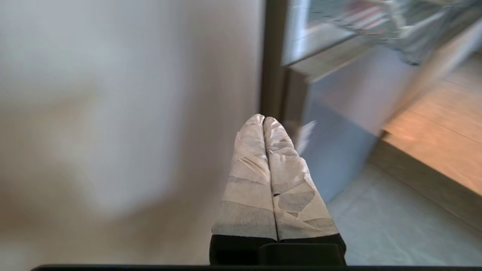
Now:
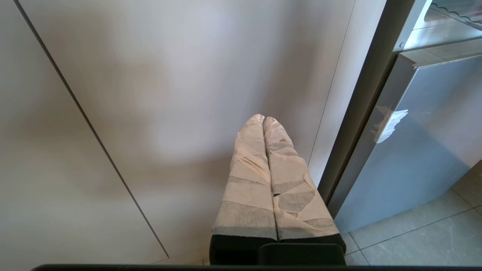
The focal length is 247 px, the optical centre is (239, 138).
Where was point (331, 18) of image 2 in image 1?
[201, 47]
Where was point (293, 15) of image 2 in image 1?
[148, 54]
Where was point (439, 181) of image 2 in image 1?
[356, 161]
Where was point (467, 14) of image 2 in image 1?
[340, 16]
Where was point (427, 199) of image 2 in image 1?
[351, 177]
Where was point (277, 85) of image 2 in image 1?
[162, 137]
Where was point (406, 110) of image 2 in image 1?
[312, 121]
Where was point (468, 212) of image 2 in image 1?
[383, 176]
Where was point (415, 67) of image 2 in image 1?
[309, 82]
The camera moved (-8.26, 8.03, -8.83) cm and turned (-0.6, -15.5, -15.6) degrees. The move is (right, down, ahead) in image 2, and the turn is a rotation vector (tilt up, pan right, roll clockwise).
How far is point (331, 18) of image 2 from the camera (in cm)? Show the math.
Match in image 1: (201, 47)
Lens distortion: small
Corrected for the turn = (201, 47) rotated by (0.6, 15.5, 15.6) degrees = (294, 45)
Disparity in x = 294 - 331 = -37 px
Pixels from centre = 294 - 239 = 55 px
Depth = (focal length × move right - pixels from centre × move ahead) / disparity = (247 × (-8.26) - 55 × (-8.83)) / (-37) = (-2040.22 - (-485.65)) / (-37) = -1554.57 / (-37) = 42.0 cm
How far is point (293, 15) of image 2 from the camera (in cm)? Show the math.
Match in image 1: (148, 54)
Lens distortion: small
Corrected for the turn = (148, 54) rotated by (0.6, 15.5, 15.6) degrees = (242, 43)
Disparity in x = 242 - 293 = -51 px
Pixels from centre = 242 - 239 = 3 px
Depth = (focal length × move right - pixels from centre × move ahead) / disparity = (247 × (-8.26) - 3 × (-8.83)) / (-51) = (-2040.22 - (-26.49)) / (-51) = -2013.73 / (-51) = 39.5 cm
